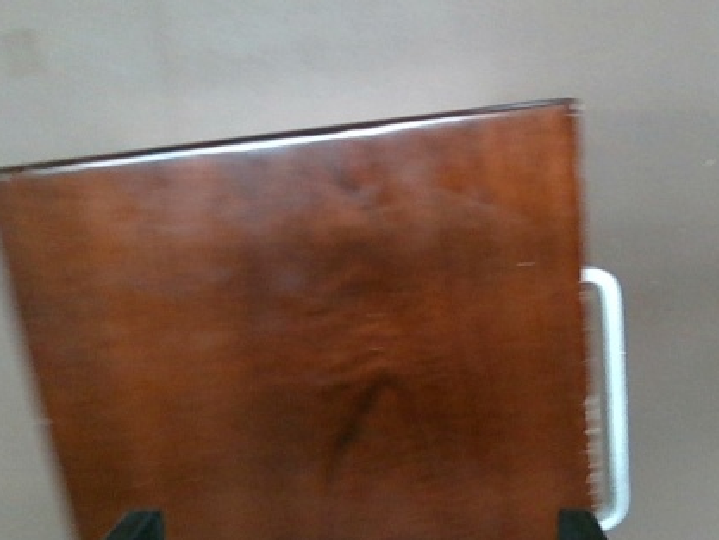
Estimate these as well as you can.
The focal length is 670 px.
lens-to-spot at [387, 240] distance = 30 centimeters
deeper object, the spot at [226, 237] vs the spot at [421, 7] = The spot at [421, 7]
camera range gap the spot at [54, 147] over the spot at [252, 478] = 17 centimeters
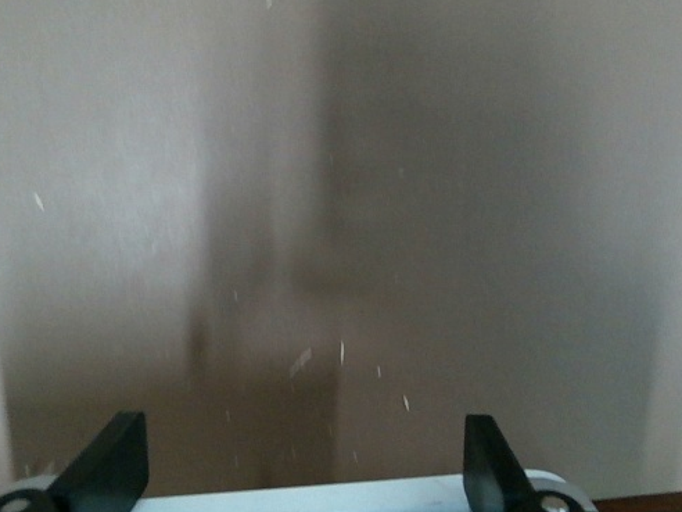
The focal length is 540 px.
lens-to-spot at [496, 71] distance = 27 centimeters
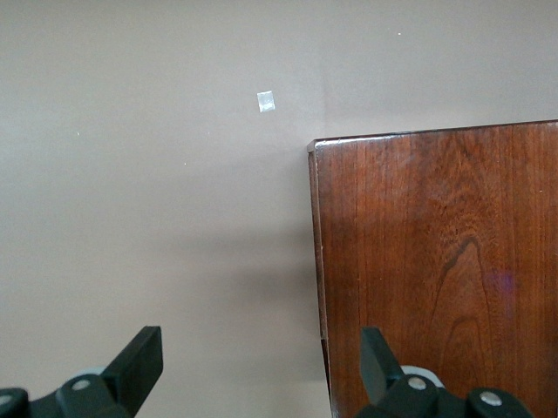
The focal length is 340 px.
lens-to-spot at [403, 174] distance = 34 centimeters
